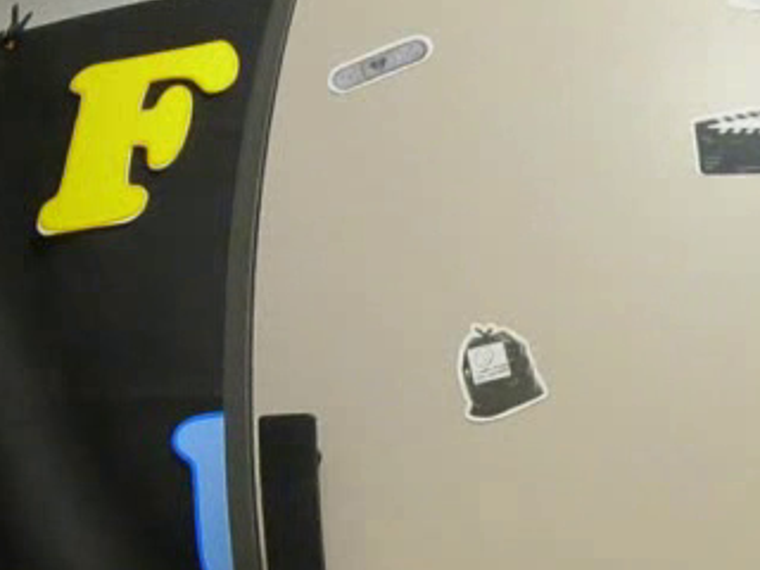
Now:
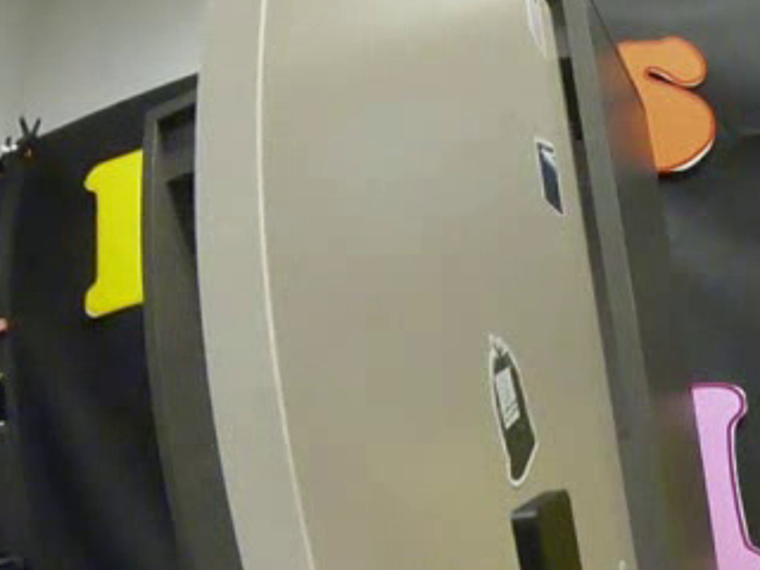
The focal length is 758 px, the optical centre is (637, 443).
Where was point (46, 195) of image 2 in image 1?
[18, 95]
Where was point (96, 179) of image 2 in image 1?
[84, 82]
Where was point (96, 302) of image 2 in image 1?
[51, 219]
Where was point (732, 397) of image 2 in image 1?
out of view
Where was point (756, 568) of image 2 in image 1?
out of view
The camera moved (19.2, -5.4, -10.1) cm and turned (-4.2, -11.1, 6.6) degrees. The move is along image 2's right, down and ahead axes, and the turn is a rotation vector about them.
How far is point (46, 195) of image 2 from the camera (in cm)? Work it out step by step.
Match in image 1: (18, 95)
Lens distortion: too large to triangulate
Depth by eye ~ 90.5 cm
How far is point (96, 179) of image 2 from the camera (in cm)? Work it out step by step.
Match in image 1: (84, 82)
Lens distortion: too large to triangulate
Depth by eye ~ 90.8 cm
